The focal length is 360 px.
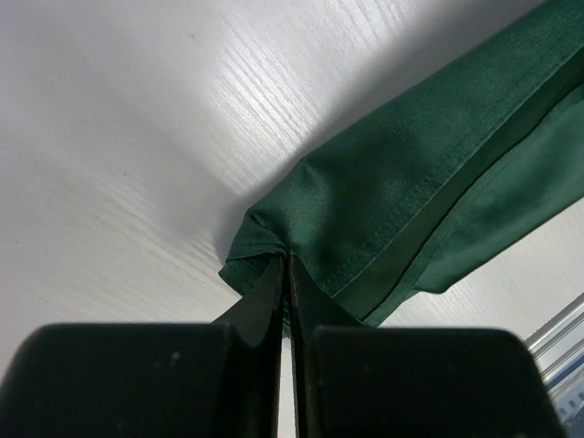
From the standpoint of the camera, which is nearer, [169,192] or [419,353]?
[419,353]

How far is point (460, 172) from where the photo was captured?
16.0cm

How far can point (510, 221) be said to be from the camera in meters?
0.188

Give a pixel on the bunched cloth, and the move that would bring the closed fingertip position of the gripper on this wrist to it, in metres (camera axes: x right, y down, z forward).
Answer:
(411, 182), offset (0.053, -0.034, 0.000)

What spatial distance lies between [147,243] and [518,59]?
0.575ft

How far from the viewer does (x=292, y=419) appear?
70 millimetres

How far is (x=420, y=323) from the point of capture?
22.7cm

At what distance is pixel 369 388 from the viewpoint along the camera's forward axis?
0.031m

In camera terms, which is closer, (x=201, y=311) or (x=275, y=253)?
(x=275, y=253)

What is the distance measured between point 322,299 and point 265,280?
0.023m

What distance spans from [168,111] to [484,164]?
0.141 metres

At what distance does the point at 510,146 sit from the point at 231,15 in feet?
0.445

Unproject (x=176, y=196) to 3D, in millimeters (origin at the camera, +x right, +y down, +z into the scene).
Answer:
(-50, -10, 154)

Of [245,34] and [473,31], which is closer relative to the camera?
[245,34]

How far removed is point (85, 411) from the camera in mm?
29

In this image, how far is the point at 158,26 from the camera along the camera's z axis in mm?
128

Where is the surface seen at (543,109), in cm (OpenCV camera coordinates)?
(11.5, -5.1, 16.2)

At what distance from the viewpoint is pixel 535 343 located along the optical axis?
27.2 centimetres
